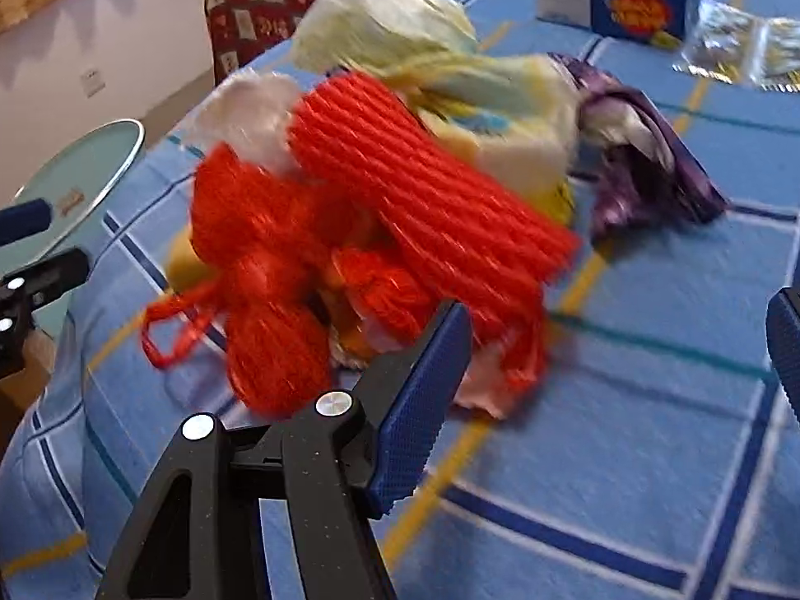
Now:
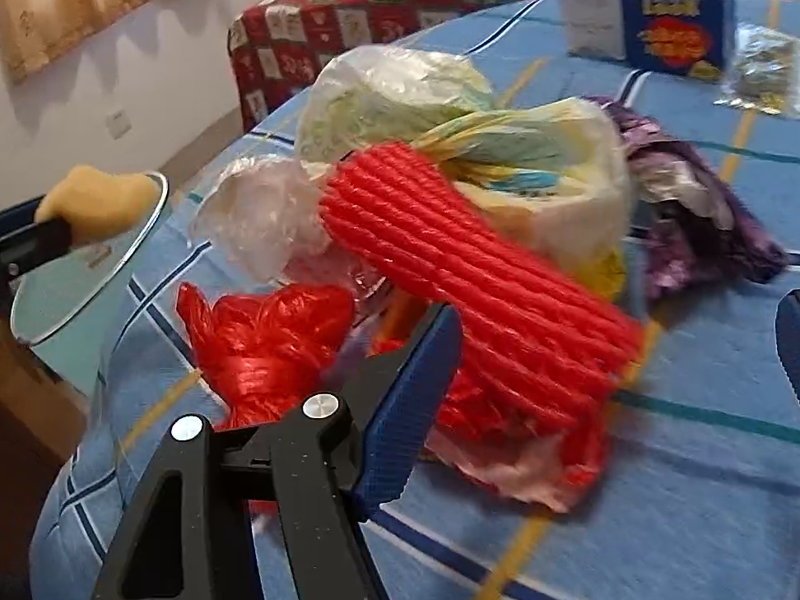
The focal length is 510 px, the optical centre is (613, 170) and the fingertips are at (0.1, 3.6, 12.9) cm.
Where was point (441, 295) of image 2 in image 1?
[390, 208]
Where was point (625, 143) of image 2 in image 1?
[582, 92]
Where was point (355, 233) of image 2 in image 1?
[318, 145]
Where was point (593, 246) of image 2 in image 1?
[542, 176]
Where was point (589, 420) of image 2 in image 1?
[529, 332]
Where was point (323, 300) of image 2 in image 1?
[290, 204]
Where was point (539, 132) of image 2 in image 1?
[503, 79]
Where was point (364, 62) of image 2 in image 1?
out of view
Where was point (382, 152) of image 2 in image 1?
[354, 78]
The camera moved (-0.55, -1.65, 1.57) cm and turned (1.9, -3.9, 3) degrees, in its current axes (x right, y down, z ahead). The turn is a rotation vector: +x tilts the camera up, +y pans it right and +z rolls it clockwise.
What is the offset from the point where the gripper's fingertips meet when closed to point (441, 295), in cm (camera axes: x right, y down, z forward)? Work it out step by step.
In image 1: (390, 208)
Lens distortion: too large to triangulate
Estimated depth ~ 13.5 cm
Right of the camera ~ -4.8 cm
Down from the camera ~ 3.5 cm
From the fingertips = (right, down, depth) - fingertips = (-4.8, 3.5, 13.5) - (0.1, 3.6, 12.9) = (-4.9, -0.1, 0.6) cm
Is that point where the fingertips would close? maybe
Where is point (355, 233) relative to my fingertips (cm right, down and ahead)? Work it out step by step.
In image 1: (318, 145)
Lens distortion: too large to triangulate
Estimated depth ~ 14.0 cm
Right of the camera ~ -7.8 cm
Down from the camera ~ 1.9 cm
From the fingertips = (right, down, depth) - fingertips = (-7.8, 1.9, 14.0) - (0.1, 3.6, 12.9) = (-7.9, -1.7, 1.1) cm
Is that point where the fingertips would close? no
